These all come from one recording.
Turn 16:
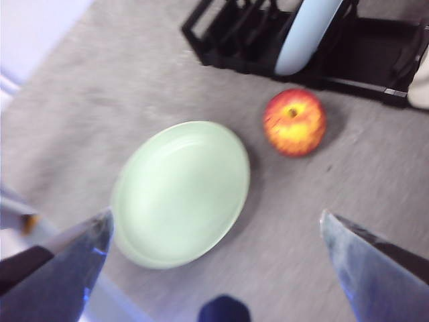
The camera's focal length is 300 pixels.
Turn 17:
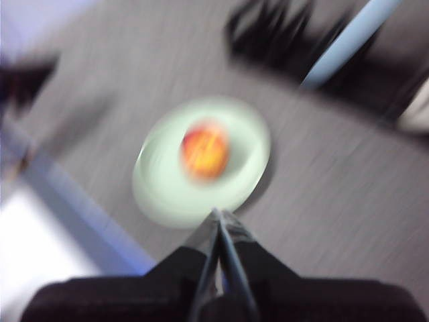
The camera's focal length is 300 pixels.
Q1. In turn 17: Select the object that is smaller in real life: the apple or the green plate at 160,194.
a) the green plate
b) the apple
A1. b

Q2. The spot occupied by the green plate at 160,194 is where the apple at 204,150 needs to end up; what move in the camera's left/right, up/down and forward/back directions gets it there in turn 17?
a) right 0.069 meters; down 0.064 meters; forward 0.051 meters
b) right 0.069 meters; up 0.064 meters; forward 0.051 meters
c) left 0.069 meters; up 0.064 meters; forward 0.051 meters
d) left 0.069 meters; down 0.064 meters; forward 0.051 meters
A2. d

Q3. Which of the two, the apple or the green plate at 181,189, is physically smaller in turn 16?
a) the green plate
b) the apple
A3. b

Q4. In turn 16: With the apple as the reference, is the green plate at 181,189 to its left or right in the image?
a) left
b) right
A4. a

